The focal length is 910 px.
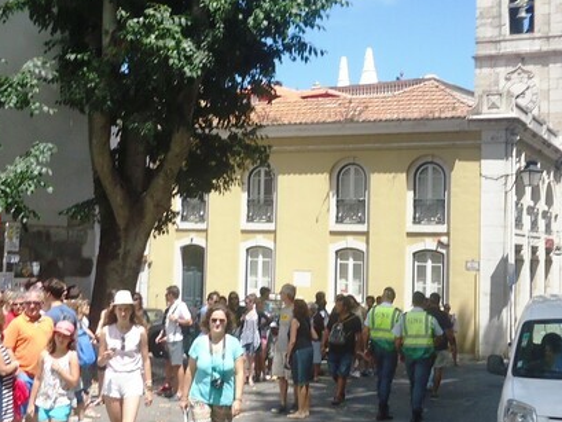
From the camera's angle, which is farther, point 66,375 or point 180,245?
point 180,245

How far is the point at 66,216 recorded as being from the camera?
57.4ft

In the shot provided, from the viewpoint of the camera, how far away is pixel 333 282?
2832cm

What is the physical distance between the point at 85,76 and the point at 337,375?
6.13 m

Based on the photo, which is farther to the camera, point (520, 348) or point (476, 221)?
point (476, 221)

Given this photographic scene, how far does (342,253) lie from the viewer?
92.9ft

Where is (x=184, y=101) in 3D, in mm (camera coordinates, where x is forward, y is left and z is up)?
(15066, 1604, 1833)

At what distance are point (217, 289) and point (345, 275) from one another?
4.47m

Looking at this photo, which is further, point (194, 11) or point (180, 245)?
point (180, 245)

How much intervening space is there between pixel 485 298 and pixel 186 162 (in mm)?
12410

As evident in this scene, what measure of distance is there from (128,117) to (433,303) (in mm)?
5895

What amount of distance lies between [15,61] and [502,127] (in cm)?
1487

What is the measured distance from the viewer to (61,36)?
54.4 ft

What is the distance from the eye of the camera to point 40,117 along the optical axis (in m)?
17.0

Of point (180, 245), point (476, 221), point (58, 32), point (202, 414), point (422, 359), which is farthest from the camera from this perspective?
point (180, 245)

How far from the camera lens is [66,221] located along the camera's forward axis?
17752 millimetres

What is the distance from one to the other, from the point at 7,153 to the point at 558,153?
24.6 metres

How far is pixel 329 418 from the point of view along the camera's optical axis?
41.5ft

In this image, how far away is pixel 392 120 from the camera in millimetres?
27214

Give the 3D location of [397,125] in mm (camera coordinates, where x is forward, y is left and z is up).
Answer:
(27295, -3524, 2573)

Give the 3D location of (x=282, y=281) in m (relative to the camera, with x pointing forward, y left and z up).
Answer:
(29.12, -0.04, -2.25)

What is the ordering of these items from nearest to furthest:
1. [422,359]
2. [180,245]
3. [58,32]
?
1. [422,359]
2. [58,32]
3. [180,245]

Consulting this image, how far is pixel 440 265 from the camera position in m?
27.1
